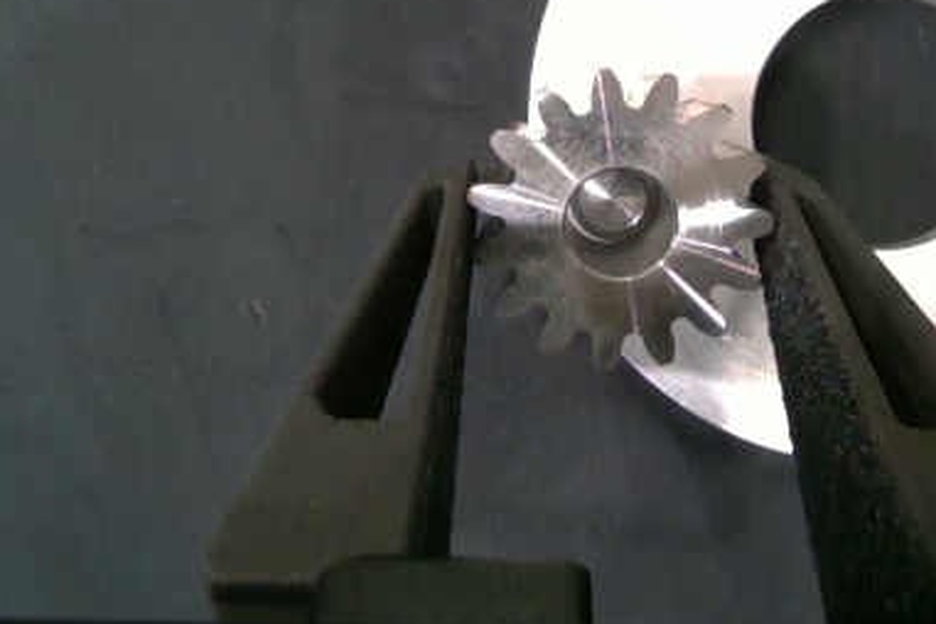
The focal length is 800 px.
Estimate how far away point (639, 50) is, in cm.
15.5
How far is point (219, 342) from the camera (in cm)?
17.5
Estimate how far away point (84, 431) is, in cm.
18.0
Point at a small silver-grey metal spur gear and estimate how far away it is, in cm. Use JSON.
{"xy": [625, 212], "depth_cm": 11.1}
